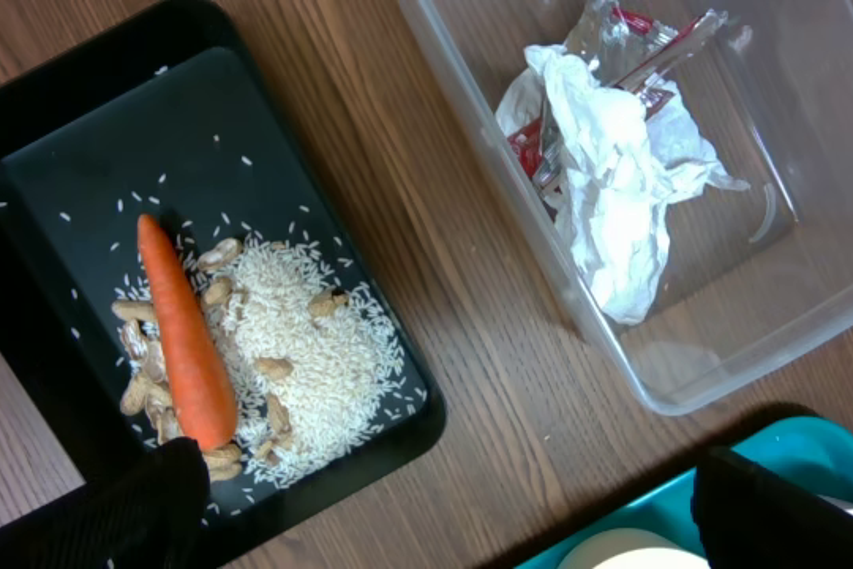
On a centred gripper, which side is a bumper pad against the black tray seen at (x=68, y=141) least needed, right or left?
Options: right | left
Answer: right
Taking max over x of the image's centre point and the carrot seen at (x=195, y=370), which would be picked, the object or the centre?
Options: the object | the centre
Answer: the centre
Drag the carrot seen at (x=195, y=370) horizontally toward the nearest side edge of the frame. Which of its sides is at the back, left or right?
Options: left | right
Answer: right
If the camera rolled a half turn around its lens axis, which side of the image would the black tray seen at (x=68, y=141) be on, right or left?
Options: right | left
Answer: right
